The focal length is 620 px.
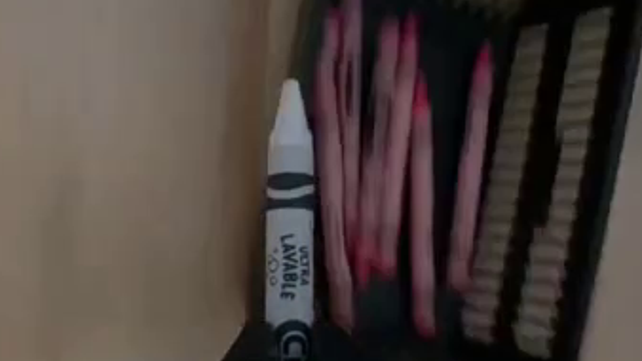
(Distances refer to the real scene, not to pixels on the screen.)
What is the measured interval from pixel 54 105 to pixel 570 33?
0.602 feet

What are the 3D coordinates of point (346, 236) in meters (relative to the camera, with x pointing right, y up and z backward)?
(0.009, -0.021, -0.229)

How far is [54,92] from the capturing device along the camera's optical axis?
0.195 metres

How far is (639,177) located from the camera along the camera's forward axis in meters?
0.296

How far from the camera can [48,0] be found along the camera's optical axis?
0.196 metres

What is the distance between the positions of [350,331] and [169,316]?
0.216 ft

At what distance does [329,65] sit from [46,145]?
0.100 meters

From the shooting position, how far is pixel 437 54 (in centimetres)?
25.2

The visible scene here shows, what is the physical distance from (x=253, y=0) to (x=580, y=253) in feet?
0.463

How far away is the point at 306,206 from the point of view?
103mm

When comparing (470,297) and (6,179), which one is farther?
(470,297)

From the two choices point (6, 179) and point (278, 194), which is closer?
point (278, 194)

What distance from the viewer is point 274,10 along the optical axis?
228 millimetres

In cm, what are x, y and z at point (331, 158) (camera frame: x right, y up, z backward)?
(0.3, 0.7, -22.1)

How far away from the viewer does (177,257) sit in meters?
0.209

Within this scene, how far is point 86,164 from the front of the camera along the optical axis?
19.8cm

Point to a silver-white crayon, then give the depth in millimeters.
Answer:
(287,187), 103 millimeters

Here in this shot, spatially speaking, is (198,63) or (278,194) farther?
(198,63)
